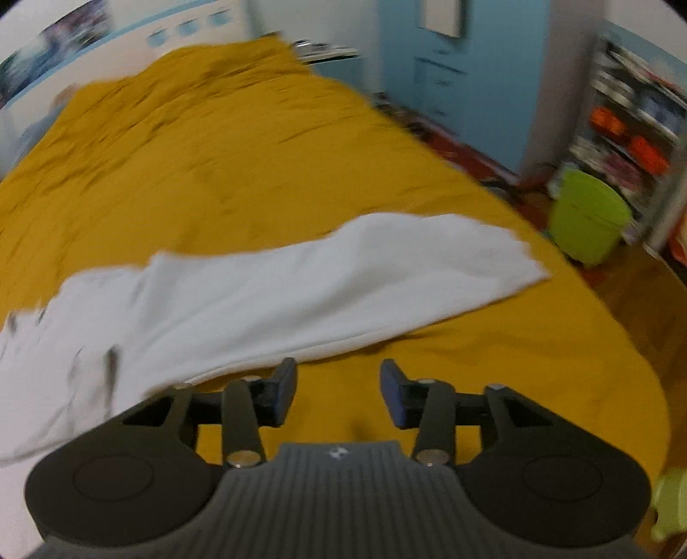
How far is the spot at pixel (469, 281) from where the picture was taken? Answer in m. I'd estimate 0.304 m.
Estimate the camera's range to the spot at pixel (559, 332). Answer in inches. Around 10.3 in.
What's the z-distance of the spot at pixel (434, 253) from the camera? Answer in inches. Estimated at 12.9 in.
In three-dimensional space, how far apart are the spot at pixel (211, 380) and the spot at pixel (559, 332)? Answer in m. About 0.333 m.
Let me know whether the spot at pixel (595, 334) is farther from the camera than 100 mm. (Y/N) Y
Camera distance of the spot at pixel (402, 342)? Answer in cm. Estimated at 27.4 cm.
